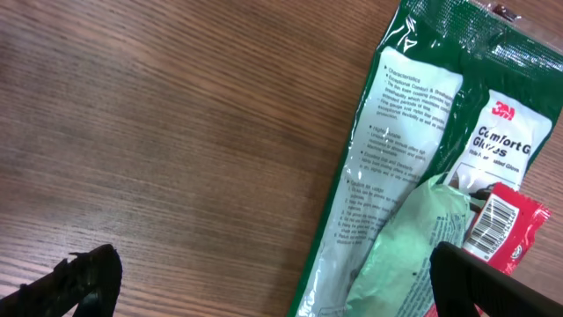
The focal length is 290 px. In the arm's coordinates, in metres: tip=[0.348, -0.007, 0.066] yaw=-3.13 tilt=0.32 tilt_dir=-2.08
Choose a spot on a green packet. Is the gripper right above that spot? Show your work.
Green packet: at (458, 111)
Where the gripper would land: (259, 192)
Offset right in the image: about 0.118 m
Offset up in the image: about 0.049 m
Image right, in the arm's axes = (cos(yaw), sin(yaw)) = (cos(-3.13), sin(-3.13)) = (-1.000, -0.012)
Image up, in the arm's axes = (-sin(yaw), cos(yaw)) = (0.012, -1.000)
Move = offset right * image right + offset up * image up = 0.118 * (-1.000, -0.012) + 0.049 * (0.012, -1.000) = (-0.117, -0.050) m
New position = tip + move = (0.348, -0.007) + (-0.117, -0.050) = (0.231, -0.057) m
Length of the move = sqrt((-0.117)^2 + (-0.050)^2) = 0.127 m
Lined up (within 0.02 m)? 0.127 >= 0.02, so no
